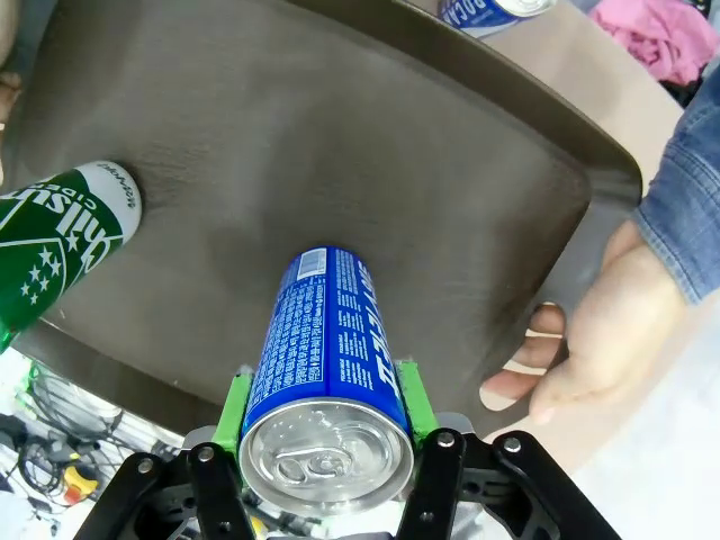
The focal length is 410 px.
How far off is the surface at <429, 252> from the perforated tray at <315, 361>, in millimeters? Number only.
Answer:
Not in frame
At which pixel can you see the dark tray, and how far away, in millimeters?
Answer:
<372, 169>, 209 millimetres
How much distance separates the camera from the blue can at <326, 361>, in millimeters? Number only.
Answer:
115
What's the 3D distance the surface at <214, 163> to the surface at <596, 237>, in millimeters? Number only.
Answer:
225
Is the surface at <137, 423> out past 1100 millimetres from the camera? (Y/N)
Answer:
N
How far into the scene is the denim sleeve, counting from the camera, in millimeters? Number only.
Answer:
140
